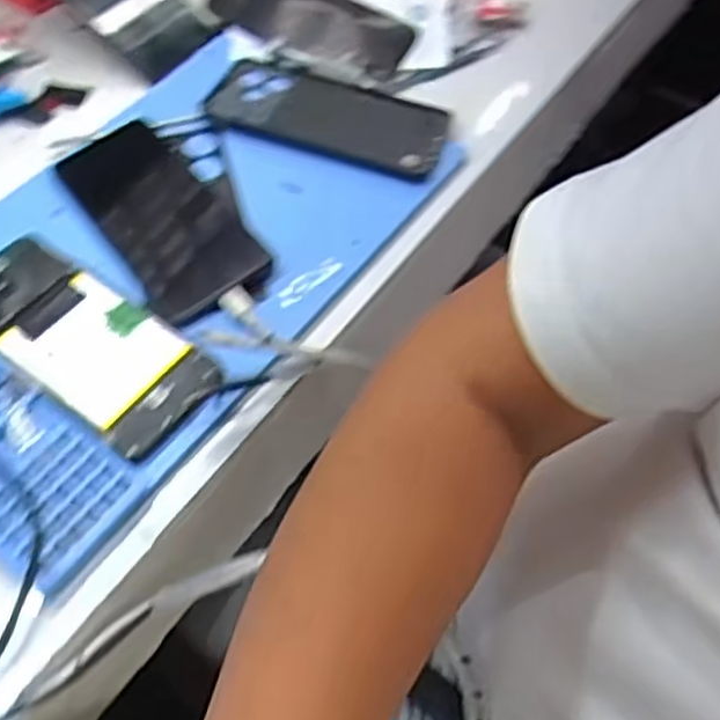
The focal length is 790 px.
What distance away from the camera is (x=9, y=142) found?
1.784ft

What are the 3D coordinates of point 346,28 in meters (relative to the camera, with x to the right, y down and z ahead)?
(-0.012, -0.260, 0.607)

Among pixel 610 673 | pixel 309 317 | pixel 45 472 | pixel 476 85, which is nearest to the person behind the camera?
pixel 610 673

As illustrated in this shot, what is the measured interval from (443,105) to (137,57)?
0.247m

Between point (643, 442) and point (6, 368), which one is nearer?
point (643, 442)

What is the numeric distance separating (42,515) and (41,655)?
0.208 ft

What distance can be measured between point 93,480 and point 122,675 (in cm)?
13.3

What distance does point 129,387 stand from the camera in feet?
1.377

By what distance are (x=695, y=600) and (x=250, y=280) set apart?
0.279 metres

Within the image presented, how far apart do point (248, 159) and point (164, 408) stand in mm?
202

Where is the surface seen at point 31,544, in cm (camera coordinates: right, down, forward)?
(-15.8, 8.7, 37.3)

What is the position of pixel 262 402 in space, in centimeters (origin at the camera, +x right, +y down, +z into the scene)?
(-5.4, 2.1, 42.5)

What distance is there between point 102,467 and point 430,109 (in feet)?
1.114

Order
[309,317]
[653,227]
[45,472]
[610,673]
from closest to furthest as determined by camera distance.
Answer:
[653,227]
[610,673]
[45,472]
[309,317]

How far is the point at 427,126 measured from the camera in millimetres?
553

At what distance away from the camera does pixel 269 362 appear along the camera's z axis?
42.7 cm

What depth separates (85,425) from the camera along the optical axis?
1.337ft

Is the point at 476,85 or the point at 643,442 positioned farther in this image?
the point at 476,85

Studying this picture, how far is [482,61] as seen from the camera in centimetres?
60.9

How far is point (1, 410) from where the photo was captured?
1.340 ft

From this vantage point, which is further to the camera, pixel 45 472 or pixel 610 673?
pixel 45 472

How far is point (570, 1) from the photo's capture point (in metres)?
0.661

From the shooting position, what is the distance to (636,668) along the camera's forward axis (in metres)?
0.326
